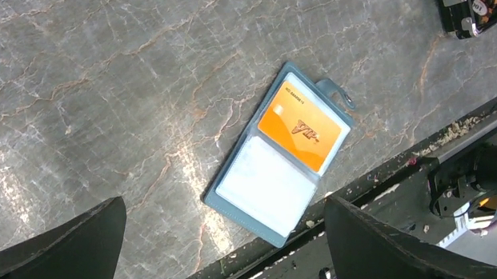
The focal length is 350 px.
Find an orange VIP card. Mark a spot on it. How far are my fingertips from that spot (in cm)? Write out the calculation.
Where the fingertips would meet: pixel (224, 204), depth ≈ 14.9 cm
Orange VIP card: pixel (294, 123), depth ≈ 33.7 cm
Forward = object depth - fingertip depth = 33.7 - 14.9 = 18.8 cm
Right of the fingertips ≈ 6.6 cm
Down from the fingertips ≈ -5.5 cm
Total distance = √(forward² + right² + down²) = √(18.8² + 6.6² + (-5.5)²) = 20.7 cm
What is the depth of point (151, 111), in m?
0.287
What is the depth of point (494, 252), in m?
0.531
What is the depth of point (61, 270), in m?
0.090
